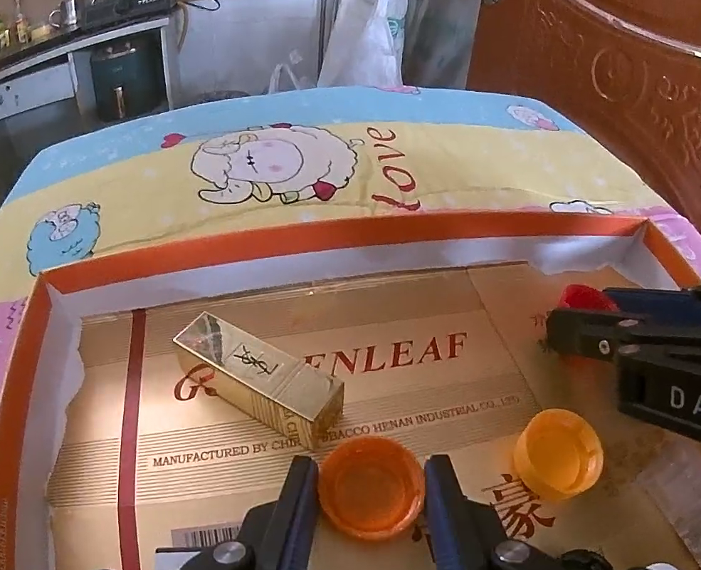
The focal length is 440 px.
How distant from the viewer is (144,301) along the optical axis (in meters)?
0.169

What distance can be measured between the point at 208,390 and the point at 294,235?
0.066m

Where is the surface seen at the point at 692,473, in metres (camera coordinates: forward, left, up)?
(0.107, -0.120, -0.061)

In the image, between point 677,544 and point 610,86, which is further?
point 610,86

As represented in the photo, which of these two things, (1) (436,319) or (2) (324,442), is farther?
(1) (436,319)

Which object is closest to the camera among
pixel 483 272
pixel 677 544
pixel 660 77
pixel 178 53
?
pixel 677 544

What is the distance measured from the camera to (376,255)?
0.184 m

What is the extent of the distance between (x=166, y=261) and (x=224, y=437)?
0.236 ft

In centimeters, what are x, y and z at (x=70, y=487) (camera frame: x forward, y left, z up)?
(11.4, 9.7, -6.3)

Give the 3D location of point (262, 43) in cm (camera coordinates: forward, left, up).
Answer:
(165.9, 38.5, 105.7)

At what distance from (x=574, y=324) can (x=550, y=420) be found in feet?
0.151

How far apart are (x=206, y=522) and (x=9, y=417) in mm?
75

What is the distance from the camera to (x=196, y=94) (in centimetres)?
170.8

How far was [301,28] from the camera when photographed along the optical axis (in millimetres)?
1664

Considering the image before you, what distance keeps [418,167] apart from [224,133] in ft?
0.485

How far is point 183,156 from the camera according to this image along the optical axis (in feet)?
0.930

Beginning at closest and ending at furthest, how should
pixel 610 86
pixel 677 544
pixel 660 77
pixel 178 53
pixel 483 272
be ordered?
pixel 677 544 → pixel 483 272 → pixel 660 77 → pixel 610 86 → pixel 178 53

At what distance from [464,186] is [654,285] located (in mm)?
130

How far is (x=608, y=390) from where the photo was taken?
15.3 centimetres

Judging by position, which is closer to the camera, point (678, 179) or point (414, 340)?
point (414, 340)

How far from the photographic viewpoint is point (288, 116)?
0.340 m

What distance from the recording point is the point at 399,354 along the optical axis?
0.529 feet

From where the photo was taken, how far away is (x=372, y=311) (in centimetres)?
17.7
